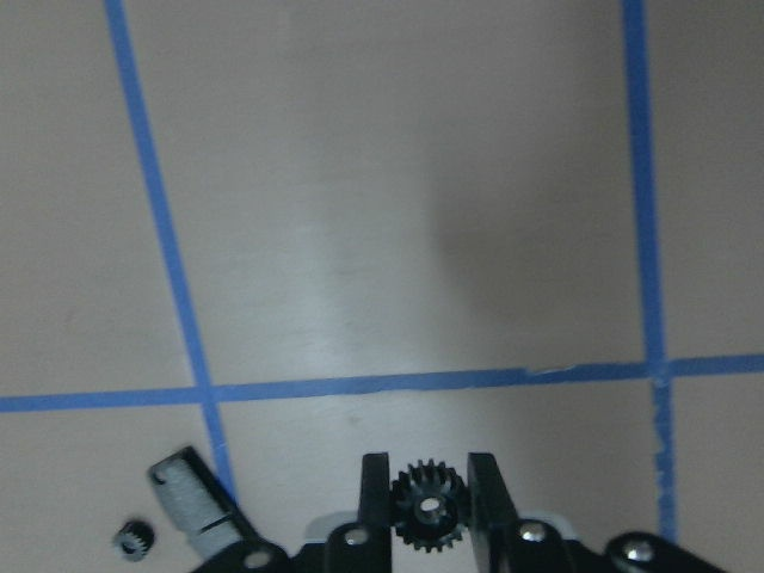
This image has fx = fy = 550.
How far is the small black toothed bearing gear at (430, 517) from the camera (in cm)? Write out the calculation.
Actual size ≈ 2.2 cm
Opposite edges: (430, 460), (430, 550)
Size in the image = 550 - 460 = 90 px
Depth = focal length × actual size / size in the image = 550 × 2.2 / 90 = 13.4 cm
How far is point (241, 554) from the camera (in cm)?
10.6
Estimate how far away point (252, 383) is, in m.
0.306
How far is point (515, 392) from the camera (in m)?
0.289
